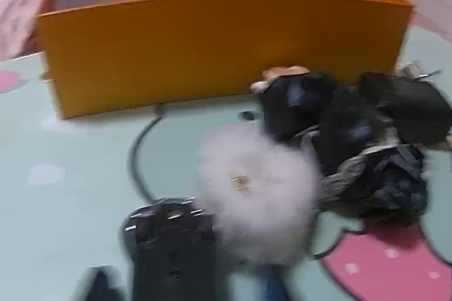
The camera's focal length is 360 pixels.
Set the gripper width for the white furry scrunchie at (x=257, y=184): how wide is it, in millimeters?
43 mm
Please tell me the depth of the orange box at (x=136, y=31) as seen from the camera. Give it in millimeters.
172 mm
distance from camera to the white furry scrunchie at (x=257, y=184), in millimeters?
127 mm
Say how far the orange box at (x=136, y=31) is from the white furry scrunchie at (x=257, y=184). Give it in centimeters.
10.3 cm
